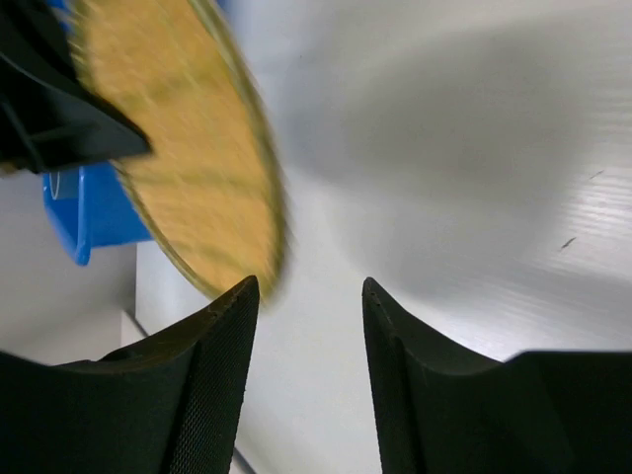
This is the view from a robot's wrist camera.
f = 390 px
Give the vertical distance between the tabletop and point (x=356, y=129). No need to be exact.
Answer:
about 0 inches
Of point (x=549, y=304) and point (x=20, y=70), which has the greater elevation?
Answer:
point (x=20, y=70)
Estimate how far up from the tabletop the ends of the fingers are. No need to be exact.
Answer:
about 5 inches
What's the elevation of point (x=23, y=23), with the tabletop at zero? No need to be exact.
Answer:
about 8 inches
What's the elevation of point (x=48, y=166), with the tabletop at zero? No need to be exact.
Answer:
about 8 inches
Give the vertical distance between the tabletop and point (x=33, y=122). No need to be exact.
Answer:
about 8 inches
